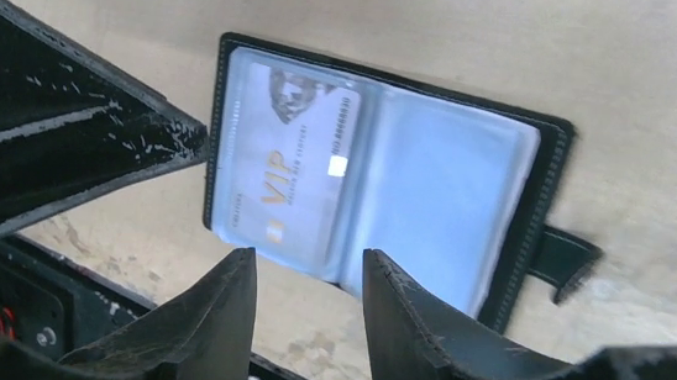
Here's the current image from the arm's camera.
hand left of the card holder at (367, 158)? yes
Is the pale credit card within reach for the gripper fingertips if they can only go 20 cm in a straight line? yes
